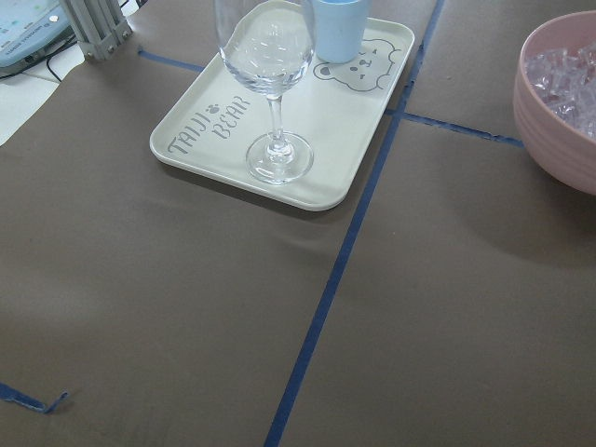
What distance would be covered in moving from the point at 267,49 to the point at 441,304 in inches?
9.68

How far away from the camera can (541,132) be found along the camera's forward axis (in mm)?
364

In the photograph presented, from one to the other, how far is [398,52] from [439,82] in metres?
0.069

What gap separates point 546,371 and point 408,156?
0.760 ft

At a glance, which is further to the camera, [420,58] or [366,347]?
[420,58]

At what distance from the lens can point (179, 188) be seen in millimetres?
441

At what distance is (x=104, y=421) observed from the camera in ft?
1.062

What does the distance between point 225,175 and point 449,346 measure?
10.40 inches

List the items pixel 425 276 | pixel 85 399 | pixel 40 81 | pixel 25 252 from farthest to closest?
pixel 40 81 → pixel 25 252 → pixel 425 276 → pixel 85 399

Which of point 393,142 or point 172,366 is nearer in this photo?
point 172,366

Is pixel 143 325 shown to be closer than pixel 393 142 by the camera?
Yes

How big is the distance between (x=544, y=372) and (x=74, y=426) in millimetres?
357

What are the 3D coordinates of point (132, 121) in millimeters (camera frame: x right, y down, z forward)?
(-190, -120, 496)

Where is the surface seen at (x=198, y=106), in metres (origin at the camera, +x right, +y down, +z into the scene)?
(-0.115, -0.138, 0.501)

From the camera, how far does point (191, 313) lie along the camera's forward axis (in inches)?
14.47

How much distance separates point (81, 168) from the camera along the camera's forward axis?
18.16 inches

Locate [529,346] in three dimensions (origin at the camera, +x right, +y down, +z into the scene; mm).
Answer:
(182, 95, 341)

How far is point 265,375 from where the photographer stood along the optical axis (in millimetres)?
337

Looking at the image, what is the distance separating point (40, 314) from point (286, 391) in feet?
0.732

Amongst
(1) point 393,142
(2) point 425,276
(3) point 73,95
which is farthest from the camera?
(3) point 73,95

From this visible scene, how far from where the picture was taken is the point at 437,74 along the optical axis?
1.703ft

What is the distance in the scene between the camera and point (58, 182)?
45.2 centimetres

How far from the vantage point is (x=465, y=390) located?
325mm
